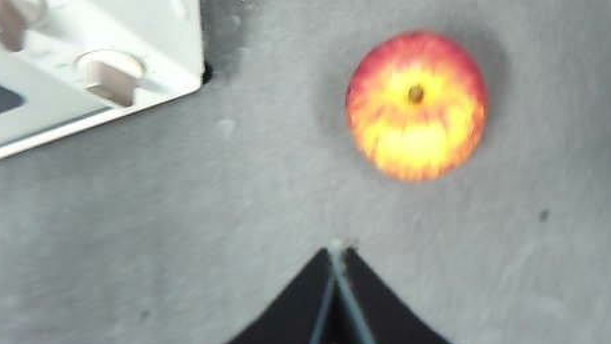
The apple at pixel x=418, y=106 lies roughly 17.3cm from the fingertips.
